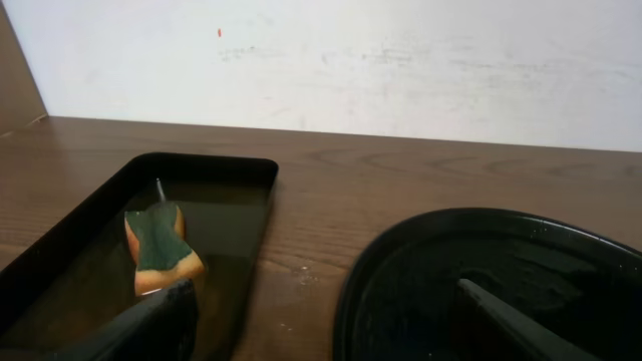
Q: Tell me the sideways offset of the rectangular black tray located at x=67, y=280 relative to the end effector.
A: left by 0.230m
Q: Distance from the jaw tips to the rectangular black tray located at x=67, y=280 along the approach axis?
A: about 0.150m
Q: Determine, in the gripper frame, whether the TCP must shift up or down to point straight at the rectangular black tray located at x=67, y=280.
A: down
